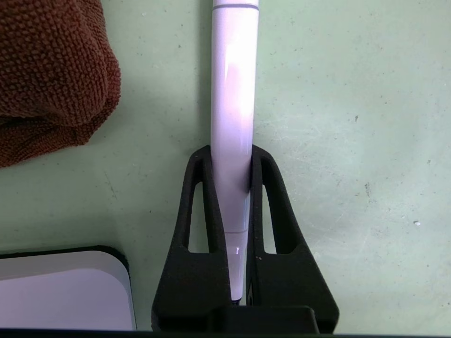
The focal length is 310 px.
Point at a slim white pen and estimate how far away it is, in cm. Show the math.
Position in the image: (232, 94)
Endpoints: (211, 148), (251, 150)
Span in the image = sqrt((251 - 211)^2 + (150 - 148)^2) = 40 px
True span: about 1.3 cm
Depth = focal length * true span / span in the image = 310 * 1.3 / 40 = 10.1 cm
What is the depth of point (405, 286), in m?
0.138
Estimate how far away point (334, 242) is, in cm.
12.9
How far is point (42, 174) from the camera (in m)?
0.112
